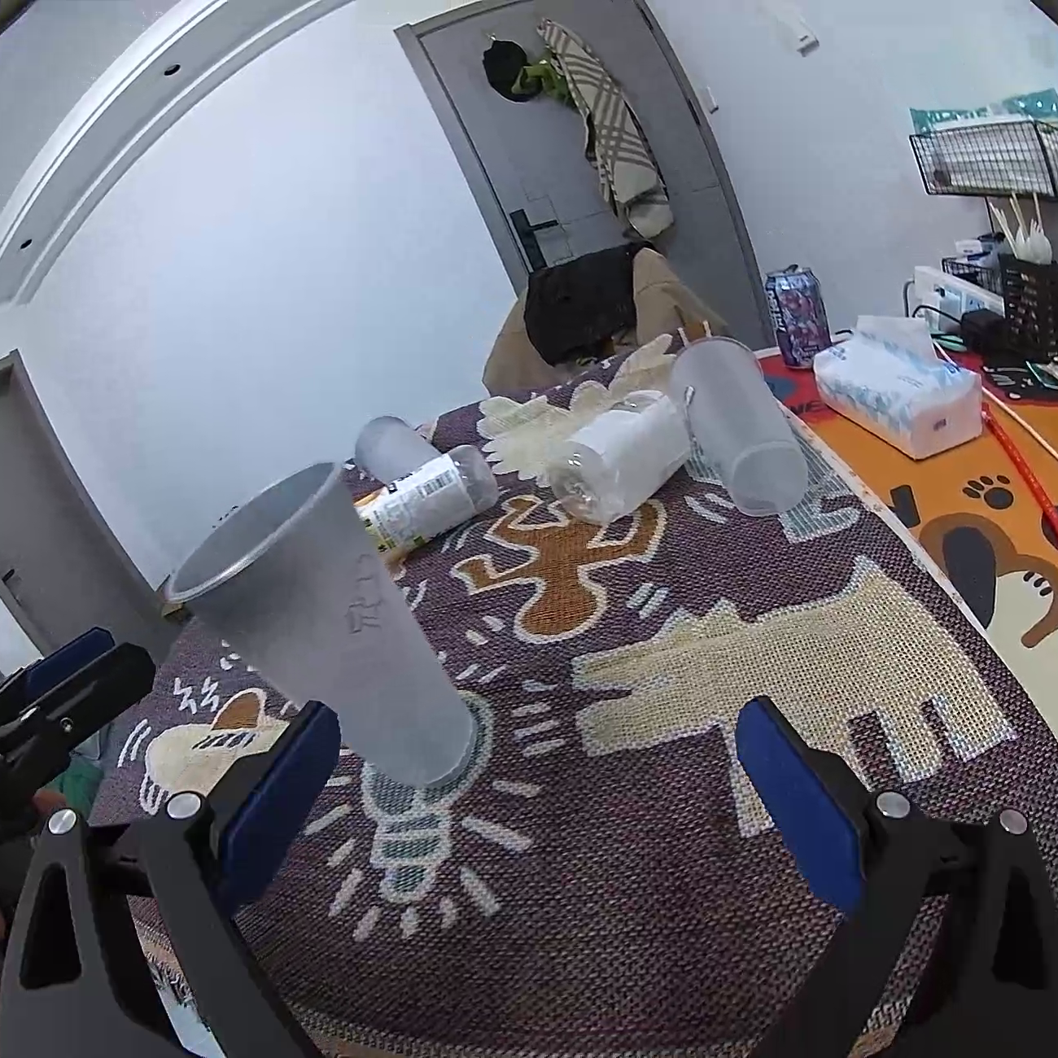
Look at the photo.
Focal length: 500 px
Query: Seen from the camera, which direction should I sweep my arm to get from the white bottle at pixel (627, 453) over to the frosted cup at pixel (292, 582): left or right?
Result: left
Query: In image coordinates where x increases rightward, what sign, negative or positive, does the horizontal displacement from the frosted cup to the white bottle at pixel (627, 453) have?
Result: positive
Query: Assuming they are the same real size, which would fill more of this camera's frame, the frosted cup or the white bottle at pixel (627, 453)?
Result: the frosted cup
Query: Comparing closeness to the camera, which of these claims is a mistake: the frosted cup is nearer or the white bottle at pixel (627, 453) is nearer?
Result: the white bottle is nearer
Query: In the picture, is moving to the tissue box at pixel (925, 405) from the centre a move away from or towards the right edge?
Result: towards
